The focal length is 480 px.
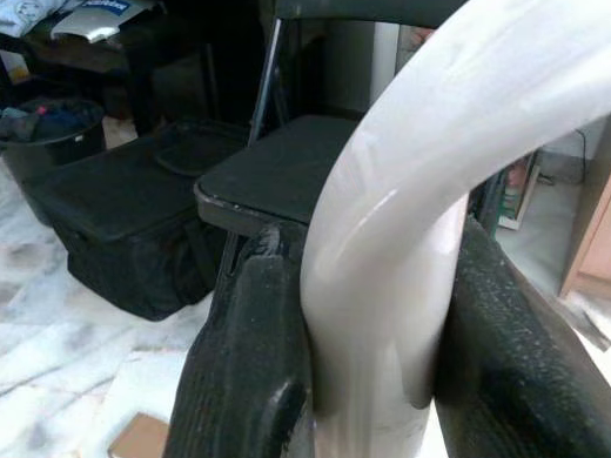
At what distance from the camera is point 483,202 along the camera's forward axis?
68.0cm

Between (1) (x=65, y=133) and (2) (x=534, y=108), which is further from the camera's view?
(1) (x=65, y=133)

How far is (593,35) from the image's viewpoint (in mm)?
65

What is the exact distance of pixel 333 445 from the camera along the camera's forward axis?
0.270 feet

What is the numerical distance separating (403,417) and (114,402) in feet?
2.958

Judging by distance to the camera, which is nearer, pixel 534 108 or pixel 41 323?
pixel 534 108

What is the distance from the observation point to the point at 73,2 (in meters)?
1.284

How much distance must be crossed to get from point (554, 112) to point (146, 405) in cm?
90.4

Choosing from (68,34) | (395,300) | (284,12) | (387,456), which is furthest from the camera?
(68,34)

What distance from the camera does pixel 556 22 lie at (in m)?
0.069

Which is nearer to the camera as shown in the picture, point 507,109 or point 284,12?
point 507,109

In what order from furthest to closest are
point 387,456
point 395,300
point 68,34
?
point 68,34 > point 387,456 > point 395,300

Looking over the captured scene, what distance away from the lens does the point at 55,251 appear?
1.189 meters

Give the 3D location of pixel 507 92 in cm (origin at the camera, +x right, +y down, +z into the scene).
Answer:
(3.1, -2.1, 7.3)

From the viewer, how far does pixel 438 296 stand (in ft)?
0.203

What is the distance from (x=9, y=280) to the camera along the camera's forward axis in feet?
3.642

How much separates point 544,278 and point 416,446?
3.705 ft

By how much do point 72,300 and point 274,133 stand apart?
2.003 feet

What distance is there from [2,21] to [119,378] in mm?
954

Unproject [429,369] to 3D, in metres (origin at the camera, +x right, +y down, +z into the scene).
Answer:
(0.018, 0.021, 0.069)

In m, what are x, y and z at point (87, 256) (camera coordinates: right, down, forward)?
(-0.442, 0.056, 0.964)

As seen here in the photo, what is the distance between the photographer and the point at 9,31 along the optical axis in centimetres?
121.4

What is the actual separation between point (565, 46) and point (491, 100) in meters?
0.012
